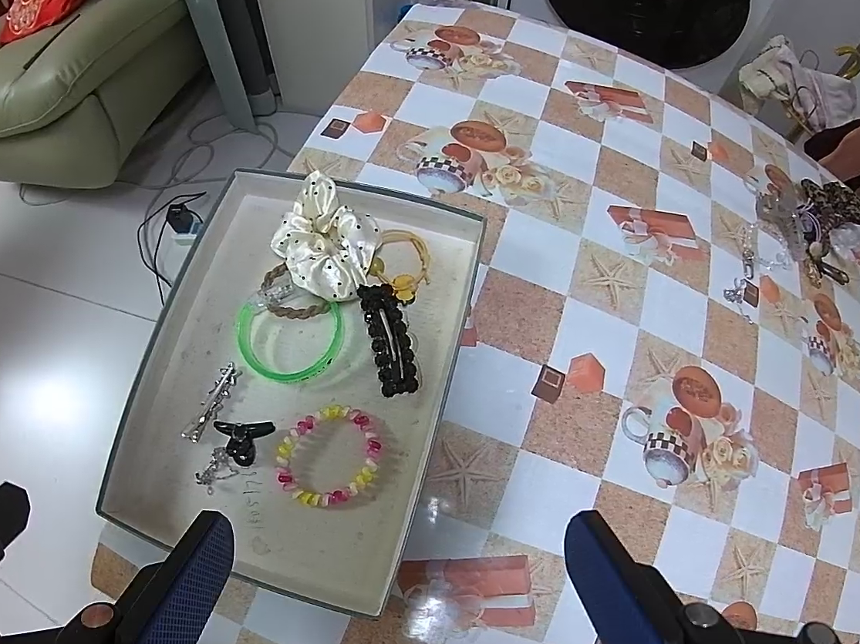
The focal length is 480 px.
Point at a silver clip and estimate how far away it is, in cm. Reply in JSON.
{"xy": [231, 371], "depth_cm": 32.5}
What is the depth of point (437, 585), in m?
0.302
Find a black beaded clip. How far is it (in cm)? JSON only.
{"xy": [381, 309], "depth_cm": 32.7}
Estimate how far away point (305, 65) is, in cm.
93.1
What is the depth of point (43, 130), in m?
0.671
